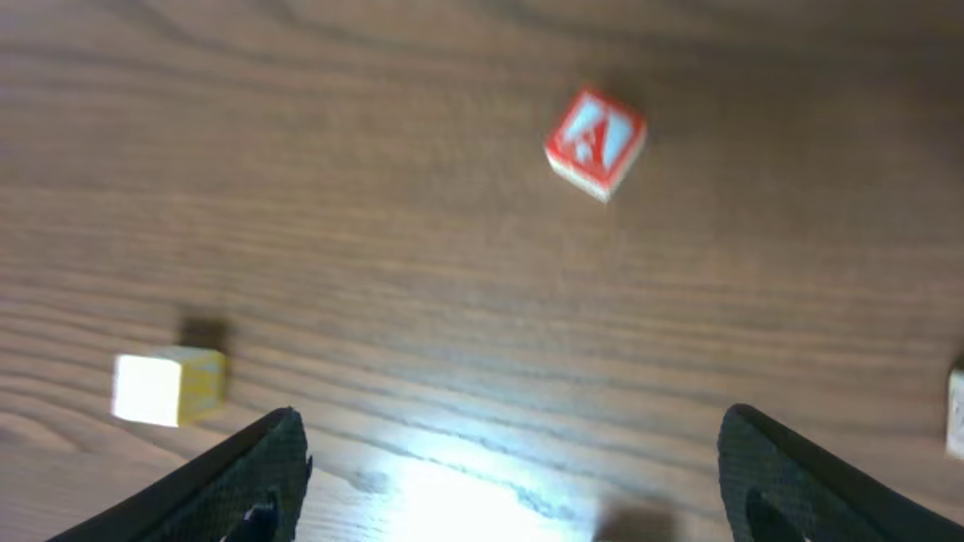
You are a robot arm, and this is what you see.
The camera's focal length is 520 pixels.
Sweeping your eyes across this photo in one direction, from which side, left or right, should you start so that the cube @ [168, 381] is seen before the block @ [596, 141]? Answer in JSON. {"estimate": "left"}
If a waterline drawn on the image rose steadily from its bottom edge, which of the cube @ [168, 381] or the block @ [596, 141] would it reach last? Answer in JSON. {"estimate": "the block"}
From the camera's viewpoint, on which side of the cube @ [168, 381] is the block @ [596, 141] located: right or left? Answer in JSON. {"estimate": "right"}
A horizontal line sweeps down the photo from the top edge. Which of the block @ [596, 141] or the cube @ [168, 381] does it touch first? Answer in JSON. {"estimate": "the block"}
